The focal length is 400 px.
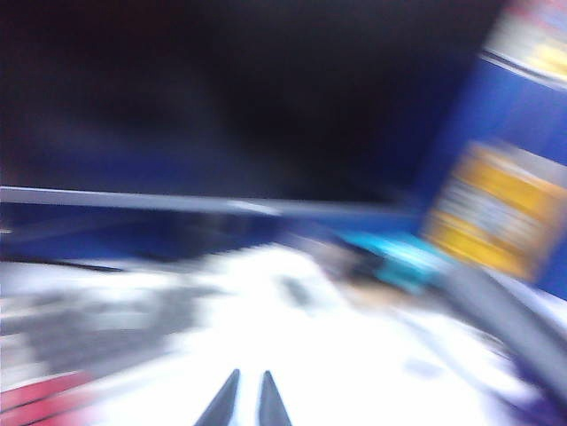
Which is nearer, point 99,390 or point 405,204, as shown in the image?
point 99,390

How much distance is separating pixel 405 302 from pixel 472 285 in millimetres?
113

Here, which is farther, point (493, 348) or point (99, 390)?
point (493, 348)

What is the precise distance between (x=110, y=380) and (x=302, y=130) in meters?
0.340

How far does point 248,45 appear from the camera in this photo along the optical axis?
0.406m

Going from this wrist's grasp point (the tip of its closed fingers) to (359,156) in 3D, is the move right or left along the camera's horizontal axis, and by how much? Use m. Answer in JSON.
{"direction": "right", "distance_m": 0.102}

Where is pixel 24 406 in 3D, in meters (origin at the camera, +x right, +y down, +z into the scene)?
(-0.212, 0.152, 0.318)

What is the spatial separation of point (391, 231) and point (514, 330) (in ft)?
0.857

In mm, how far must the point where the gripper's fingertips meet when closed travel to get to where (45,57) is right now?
360

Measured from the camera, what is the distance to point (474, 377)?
589 millimetres

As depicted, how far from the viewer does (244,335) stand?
0.500 meters

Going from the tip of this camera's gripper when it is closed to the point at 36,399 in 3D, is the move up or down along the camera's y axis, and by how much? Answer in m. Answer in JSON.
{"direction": "down", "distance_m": 0.113}

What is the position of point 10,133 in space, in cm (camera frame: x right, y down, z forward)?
(-24.8, -7.1, 35.6)

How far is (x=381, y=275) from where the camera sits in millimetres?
699

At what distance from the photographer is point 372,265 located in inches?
27.33

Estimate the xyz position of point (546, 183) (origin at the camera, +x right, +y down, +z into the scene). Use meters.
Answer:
(0.439, -0.053, 0.696)

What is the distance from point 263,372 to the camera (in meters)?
0.491

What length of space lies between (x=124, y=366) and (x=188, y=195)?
0.626 feet

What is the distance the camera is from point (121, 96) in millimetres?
382

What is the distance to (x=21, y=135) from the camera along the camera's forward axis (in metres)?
0.360

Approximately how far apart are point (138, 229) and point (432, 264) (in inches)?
18.98

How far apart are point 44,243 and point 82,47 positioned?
0.318 meters

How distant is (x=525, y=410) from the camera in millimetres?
520

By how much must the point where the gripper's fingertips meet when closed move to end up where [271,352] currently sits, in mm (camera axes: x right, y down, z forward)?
(-16, 142, 430)
